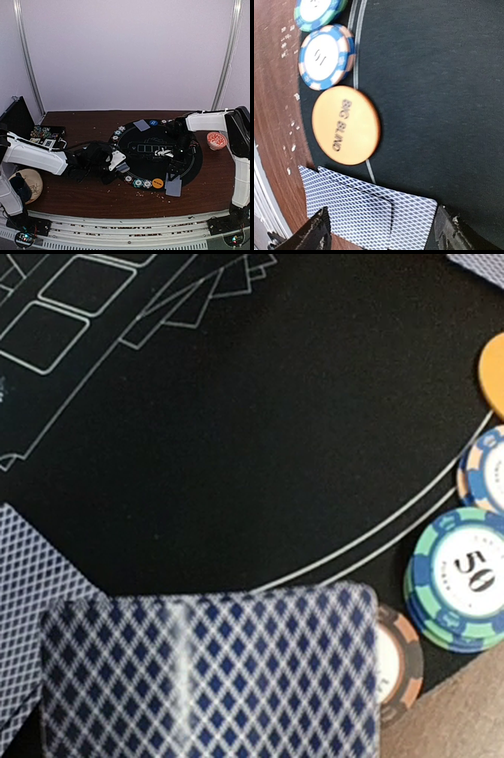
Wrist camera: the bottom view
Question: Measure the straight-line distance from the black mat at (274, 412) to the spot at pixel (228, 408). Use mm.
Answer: 17 millimeters.

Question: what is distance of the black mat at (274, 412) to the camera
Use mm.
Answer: 179 millimeters.

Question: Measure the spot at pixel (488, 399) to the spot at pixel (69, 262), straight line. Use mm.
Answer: 210 millimeters.

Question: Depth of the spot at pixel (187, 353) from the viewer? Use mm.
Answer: 195 millimeters.

